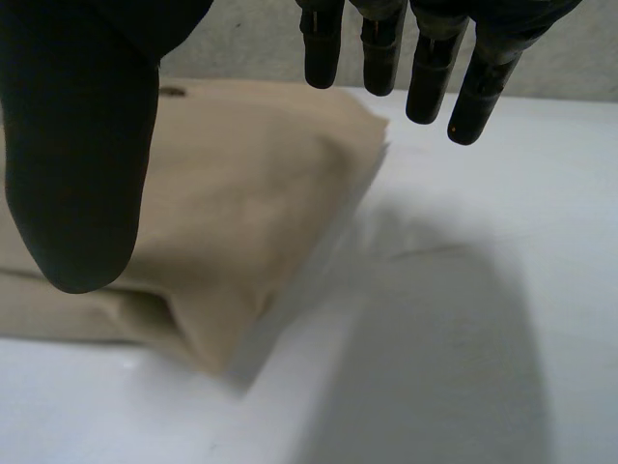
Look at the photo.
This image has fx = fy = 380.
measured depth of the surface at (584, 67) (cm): 52
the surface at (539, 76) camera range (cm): 55
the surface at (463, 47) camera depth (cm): 57
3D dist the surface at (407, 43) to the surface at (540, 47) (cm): 19
